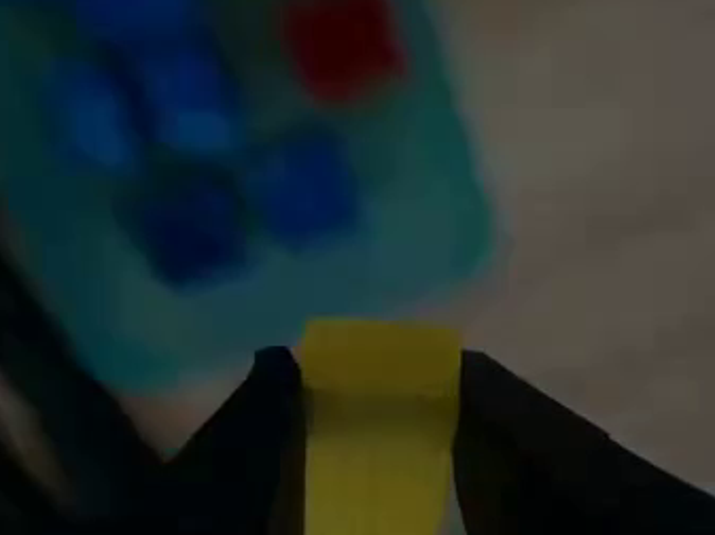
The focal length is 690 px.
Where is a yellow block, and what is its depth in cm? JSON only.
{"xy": [378, 368], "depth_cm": 9.2}
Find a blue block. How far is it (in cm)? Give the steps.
Location: (298, 179)
Edge pixels: (258, 210), (351, 172)
Size in pixels = sqrt((351 - 258)**2 + (210 - 172)**2) = 100 px
Real size ~ 3.4 cm
Depth = focal length * real size / size in pixels = 690 * 3.4 / 100 = 23.5 cm
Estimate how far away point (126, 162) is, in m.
0.22
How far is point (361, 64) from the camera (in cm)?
21.9
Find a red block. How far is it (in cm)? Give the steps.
Location: (344, 47)
Edge pixels: (295, 61), (394, 23)
Size in pixels = sqrt((394 - 295)**2 + (61 - 23)**2) = 106 px
Real size ~ 3.3 cm
Depth = focal length * real size / size in pixels = 690 * 3.3 / 106 = 21.5 cm
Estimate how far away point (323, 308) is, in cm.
27.7
